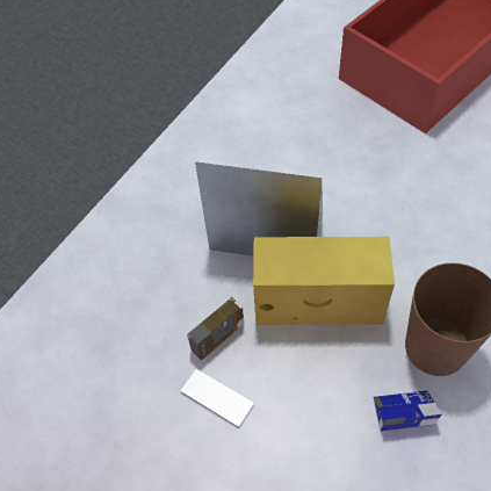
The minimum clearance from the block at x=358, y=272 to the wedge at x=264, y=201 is 2.1 centimeters.
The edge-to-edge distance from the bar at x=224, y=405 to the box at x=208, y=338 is 1.3 centimeters.
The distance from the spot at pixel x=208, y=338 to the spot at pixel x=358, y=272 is 17.3 centimeters.
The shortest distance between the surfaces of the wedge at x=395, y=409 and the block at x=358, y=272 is 8.3 centimeters.
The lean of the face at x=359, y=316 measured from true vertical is 0°.
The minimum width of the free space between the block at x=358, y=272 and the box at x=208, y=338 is 1.3 centimeters.
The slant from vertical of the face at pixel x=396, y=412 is 49°.
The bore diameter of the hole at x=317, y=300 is 3.0 centimeters.
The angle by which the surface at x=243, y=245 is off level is 90°.
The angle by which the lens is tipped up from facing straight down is 33°.
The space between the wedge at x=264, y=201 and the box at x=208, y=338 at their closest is 8.1 centimeters.
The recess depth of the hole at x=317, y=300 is 0.5 centimeters.
